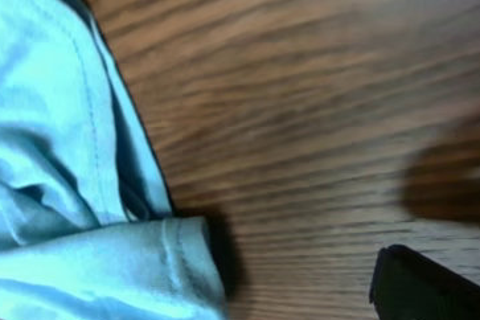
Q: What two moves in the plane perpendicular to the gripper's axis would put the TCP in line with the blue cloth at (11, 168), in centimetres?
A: Left: 7.2 cm, then down: 2.9 cm
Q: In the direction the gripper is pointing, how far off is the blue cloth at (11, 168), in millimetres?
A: 85 mm
